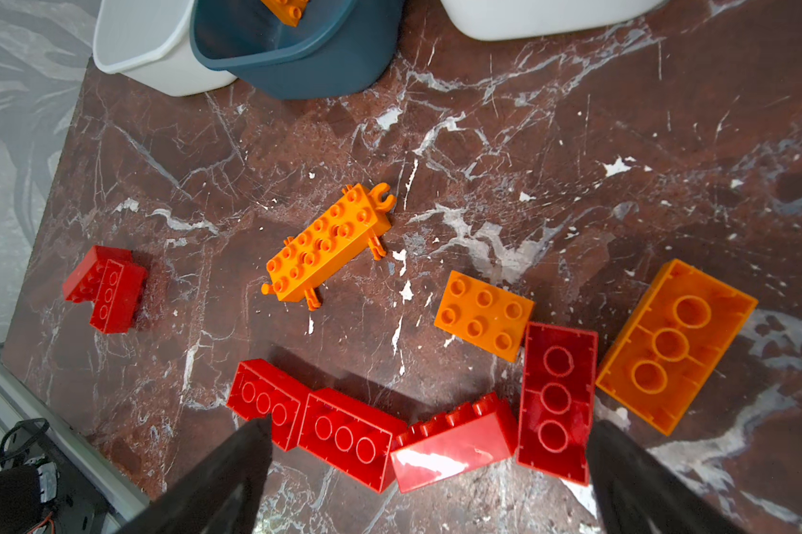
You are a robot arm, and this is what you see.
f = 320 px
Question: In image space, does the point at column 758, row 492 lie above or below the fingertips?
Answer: below

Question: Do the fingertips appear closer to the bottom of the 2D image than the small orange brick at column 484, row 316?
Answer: yes

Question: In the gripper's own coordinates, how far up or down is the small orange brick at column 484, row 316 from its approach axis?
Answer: 22 mm down

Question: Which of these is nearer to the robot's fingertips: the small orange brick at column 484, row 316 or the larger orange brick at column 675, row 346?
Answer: small orange brick

